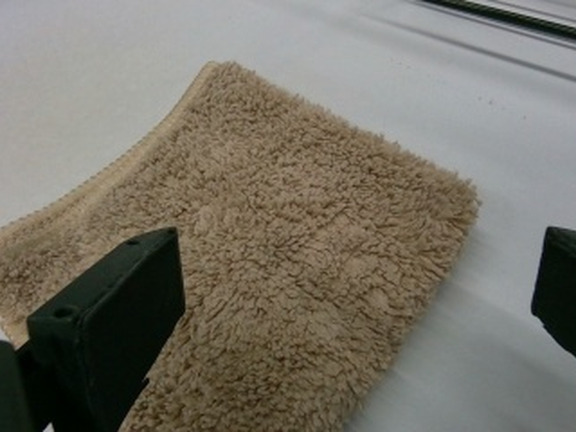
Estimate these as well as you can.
Camera distance of pixel (x=143, y=72)? In mm, please. Roughly is fine. about 219 mm
Tell me how far it is between pixel (x=319, y=400) and pixel (x=387, y=71). In mm, please. Roughly is fine. about 145 mm
If I'm looking through this camera, how far away is pixel (x=319, y=400)? In mm, please. Roughly is fine. about 105 mm
Roughly how far is pixel (x=297, y=321) from pixel (x=193, y=256) in the actual scene? In mm, please. Roughly is fine. about 38 mm
Camera-to-pixel (x=204, y=373) range? In mm, please. Roughly is fine. about 102 mm
Which of pixel (x=387, y=71) and pixel (x=117, y=33) is the camera farther from? pixel (x=117, y=33)
Is it more than 170 mm from the camera to pixel (x=297, y=321)? no
Say the depth of pixel (x=193, y=256). In mm, please. Roughly is fine. about 123 mm
